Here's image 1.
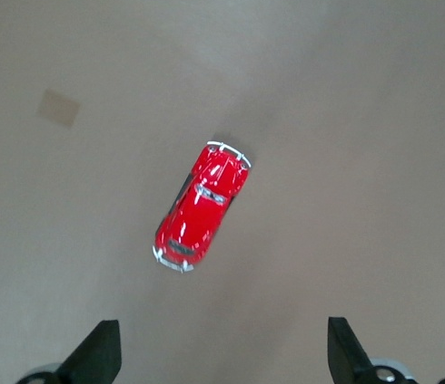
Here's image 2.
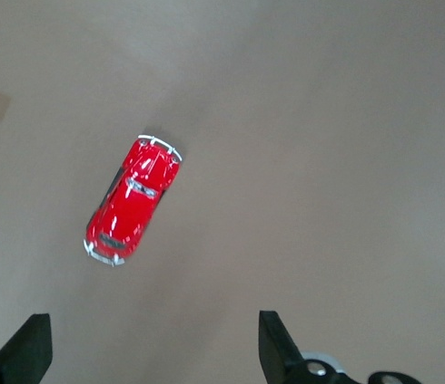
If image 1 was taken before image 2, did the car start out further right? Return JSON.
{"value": "yes"}

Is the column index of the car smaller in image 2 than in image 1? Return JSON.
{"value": "yes"}

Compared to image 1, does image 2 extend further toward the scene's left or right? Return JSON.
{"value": "right"}

